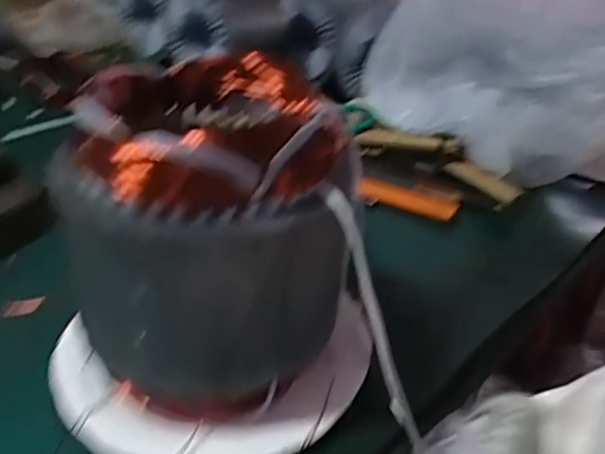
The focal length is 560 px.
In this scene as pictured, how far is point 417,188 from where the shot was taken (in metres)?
0.589

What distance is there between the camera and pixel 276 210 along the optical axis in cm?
26.7

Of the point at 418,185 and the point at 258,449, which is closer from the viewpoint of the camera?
the point at 258,449

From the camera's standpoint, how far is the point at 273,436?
0.312 m

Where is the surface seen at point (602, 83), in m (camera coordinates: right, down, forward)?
(0.300, -0.144, 0.547)

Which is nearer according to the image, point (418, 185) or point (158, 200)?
point (158, 200)

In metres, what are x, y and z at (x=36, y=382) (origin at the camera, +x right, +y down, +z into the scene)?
(-0.157, 0.092, 0.345)

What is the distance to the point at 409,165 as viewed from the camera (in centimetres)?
61.2

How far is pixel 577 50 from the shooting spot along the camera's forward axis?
0.536m

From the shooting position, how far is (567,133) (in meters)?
0.550

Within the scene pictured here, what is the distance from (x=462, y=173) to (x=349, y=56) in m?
0.299

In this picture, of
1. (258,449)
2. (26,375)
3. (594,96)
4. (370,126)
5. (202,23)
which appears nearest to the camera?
(258,449)

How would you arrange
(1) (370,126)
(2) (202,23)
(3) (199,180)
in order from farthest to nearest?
1. (2) (202,23)
2. (1) (370,126)
3. (3) (199,180)

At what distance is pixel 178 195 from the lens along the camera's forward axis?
0.254 meters

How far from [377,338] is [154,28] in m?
0.763

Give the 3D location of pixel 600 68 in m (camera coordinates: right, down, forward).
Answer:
(0.292, -0.156, 0.537)

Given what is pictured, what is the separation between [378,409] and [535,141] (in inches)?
13.85

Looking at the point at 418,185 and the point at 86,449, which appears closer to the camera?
the point at 86,449

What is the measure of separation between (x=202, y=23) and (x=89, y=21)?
15.03 inches

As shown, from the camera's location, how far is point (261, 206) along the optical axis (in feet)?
0.866

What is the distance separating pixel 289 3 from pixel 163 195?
712 millimetres

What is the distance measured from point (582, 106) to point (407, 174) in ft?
0.630

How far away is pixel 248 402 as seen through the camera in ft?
1.048
